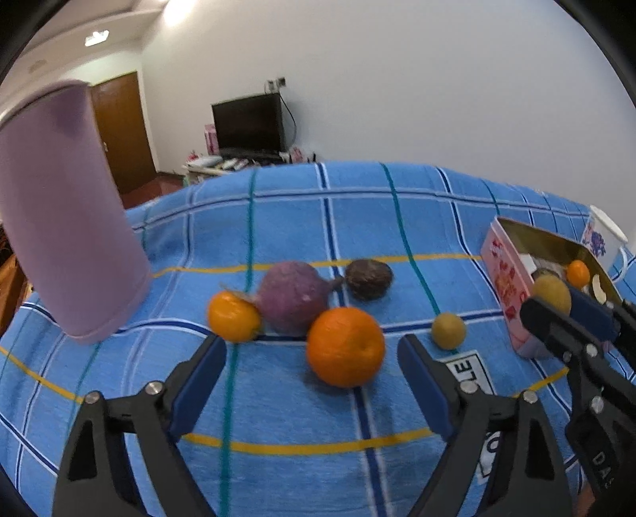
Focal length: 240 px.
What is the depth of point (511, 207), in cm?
24.7
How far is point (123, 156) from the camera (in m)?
2.71
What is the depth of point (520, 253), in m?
0.23
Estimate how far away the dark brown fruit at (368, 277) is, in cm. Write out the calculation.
True size ≈ 3.5 cm
Edges: (368, 258), (368, 301)
Size in the image = 301 - 258 = 43 px
Depth = focal length × true size / size in the image = 240 × 3.5 / 43 = 19.5 cm
